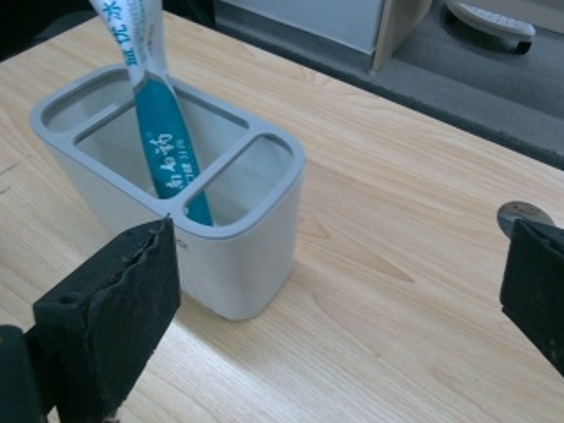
Please tell me the depth of the holder located at 238,256 as seen from the camera. I need it in mm. Digits only.
=> 185
Please tell me the depth of the point at 300,245 as seen from the camera. I need it in mm. Digits only.
=> 297
Please tell me the depth of the point at 16,34 as seen from the camera. I need it in mm. Digits only.
=> 1304
